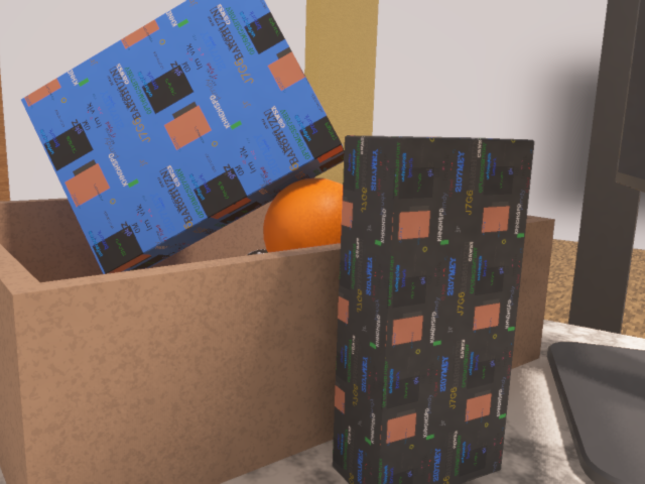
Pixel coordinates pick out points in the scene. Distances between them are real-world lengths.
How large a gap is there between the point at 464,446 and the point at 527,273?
0.633 feet

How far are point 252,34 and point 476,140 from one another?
0.225m

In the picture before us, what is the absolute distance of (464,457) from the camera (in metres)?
0.309

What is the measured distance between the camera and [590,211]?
1694 millimetres

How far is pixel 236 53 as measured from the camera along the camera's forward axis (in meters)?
0.424

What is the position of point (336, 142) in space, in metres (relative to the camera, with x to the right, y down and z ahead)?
(0.010, -0.072, 0.413)

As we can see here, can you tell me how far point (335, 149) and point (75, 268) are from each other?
27.2 centimetres

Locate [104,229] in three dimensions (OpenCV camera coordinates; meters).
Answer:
(-0.167, -0.010, 0.428)

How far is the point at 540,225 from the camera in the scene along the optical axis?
0.457m

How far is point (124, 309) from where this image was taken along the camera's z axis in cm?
25.2

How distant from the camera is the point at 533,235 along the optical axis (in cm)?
45.3

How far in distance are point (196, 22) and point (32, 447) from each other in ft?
1.047

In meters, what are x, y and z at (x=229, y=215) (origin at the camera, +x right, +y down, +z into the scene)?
(-0.074, -0.021, 0.447)

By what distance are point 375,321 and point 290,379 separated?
0.249 ft

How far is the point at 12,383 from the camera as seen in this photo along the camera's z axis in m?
0.245

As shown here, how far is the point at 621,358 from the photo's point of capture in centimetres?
47.2

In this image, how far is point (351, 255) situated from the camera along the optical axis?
0.288 metres
